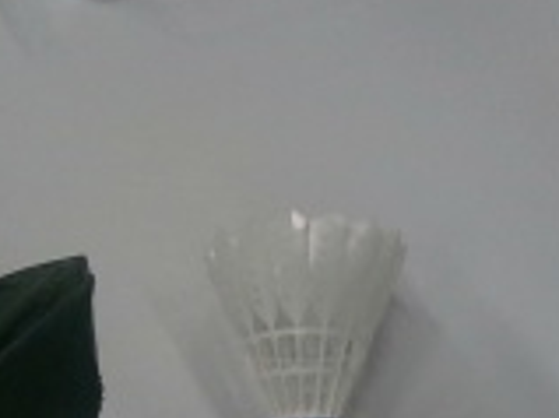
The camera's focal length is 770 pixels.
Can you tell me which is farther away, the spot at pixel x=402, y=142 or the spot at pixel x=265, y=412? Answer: The spot at pixel x=402, y=142.
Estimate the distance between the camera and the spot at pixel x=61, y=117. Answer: 0.323 m.
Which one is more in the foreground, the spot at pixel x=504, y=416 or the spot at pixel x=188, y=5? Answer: The spot at pixel x=504, y=416.
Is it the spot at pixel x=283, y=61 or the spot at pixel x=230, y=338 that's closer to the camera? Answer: The spot at pixel x=230, y=338.
